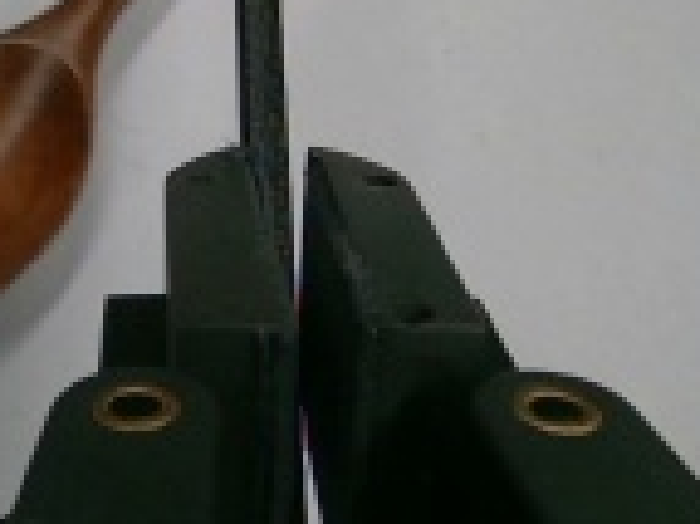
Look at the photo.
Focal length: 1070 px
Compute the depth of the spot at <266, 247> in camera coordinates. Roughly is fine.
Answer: Around 9 centimetres.
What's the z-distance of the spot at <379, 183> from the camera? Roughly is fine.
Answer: Maybe 10 centimetres.
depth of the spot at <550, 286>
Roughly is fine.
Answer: Estimated at 20 centimetres.
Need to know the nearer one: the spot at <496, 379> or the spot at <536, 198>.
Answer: The spot at <496, 379> is the nearer one.
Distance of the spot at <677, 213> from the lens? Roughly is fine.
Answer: That's 22 centimetres.
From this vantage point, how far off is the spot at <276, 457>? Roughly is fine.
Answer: Somewhere near 8 centimetres.
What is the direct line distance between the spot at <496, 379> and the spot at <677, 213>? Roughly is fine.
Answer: Estimated: 15 centimetres.
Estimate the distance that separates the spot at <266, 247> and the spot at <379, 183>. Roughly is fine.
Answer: Just about 2 centimetres.
